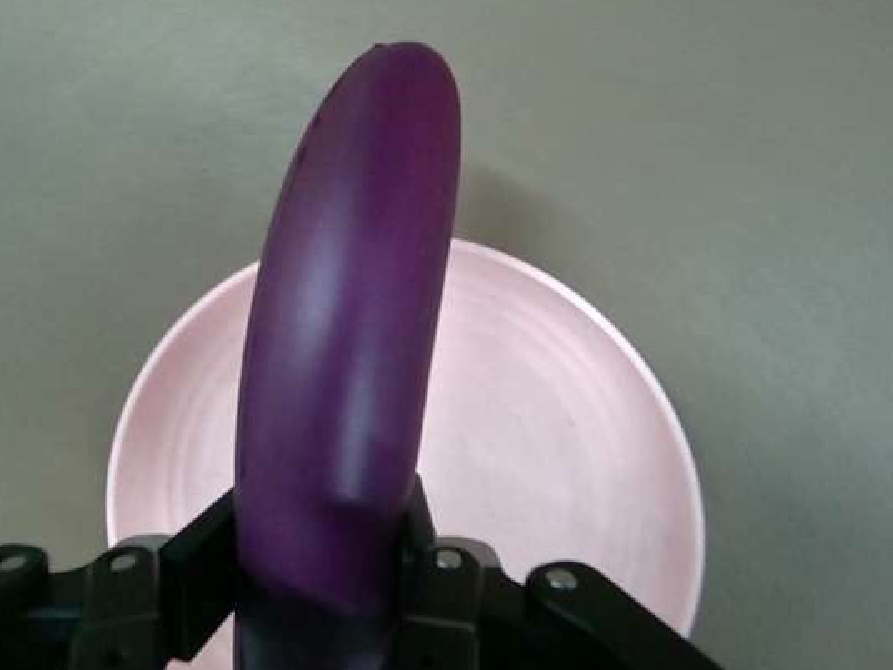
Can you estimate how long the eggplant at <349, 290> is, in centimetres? 10.6 cm.
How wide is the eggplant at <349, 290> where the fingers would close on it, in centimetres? 3.5 cm.
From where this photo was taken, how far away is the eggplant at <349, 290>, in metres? 0.112 m.
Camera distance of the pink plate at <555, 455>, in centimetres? 22.5 cm.
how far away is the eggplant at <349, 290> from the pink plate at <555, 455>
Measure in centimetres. 14.5 cm.
